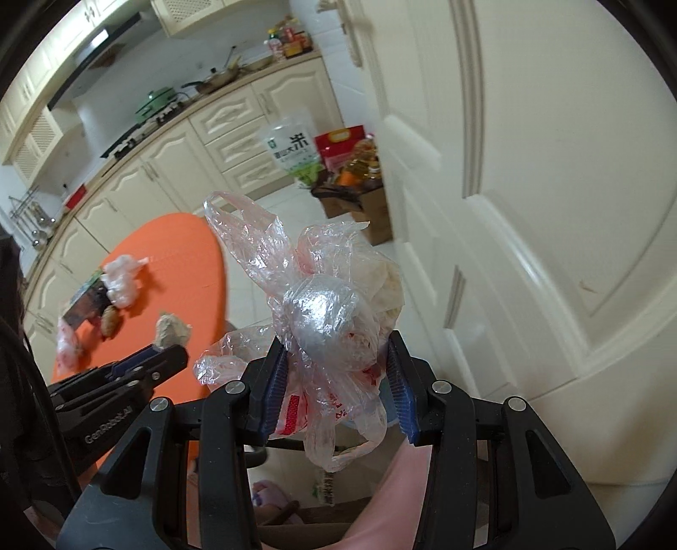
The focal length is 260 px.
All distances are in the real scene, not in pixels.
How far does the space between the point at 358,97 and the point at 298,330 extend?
1.095m

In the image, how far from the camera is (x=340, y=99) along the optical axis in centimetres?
115.9

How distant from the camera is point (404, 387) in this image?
0.077 m

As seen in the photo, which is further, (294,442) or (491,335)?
(294,442)

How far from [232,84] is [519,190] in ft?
4.715

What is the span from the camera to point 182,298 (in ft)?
0.898

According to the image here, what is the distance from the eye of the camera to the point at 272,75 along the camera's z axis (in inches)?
41.71

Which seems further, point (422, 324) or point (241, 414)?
point (422, 324)

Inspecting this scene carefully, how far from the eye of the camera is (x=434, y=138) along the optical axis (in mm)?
309

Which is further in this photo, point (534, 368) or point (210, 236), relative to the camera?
point (210, 236)

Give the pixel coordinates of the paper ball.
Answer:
[172, 330]

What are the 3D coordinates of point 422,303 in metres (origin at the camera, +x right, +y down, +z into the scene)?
(0.275, 0.097, 0.797)

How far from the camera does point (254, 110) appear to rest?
117.8 cm

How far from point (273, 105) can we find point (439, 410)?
1513mm

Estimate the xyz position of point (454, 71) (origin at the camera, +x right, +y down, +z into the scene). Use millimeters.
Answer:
(117, -199, 182)

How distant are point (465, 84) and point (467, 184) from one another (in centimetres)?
12.4

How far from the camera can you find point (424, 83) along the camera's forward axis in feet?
0.838

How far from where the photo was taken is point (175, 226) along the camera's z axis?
1.273ft
